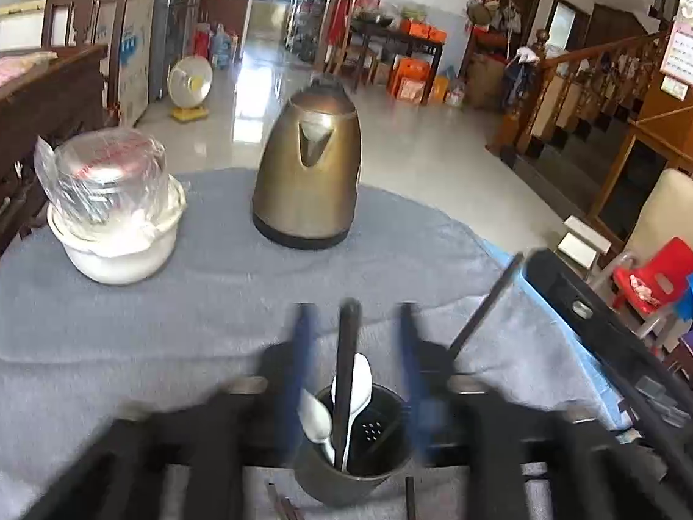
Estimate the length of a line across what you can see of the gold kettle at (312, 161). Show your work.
True span ≈ 13.3 cm
Edges: (262, 155), (359, 168)
Span in the image = √((359 - 262)² + (168 - 155)²) = 98 px
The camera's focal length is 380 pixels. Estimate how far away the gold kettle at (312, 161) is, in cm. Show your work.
Distance from the camera = focal length × true span / span in the image = 380 × 13.3 / 98 = 51.6 cm
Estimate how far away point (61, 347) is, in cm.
29.0
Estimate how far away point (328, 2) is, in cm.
383.9
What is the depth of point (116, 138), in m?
0.37
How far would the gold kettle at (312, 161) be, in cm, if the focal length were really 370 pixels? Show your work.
Distance from the camera = focal length × true span / span in the image = 370 × 13.3 / 98 = 50.2 cm
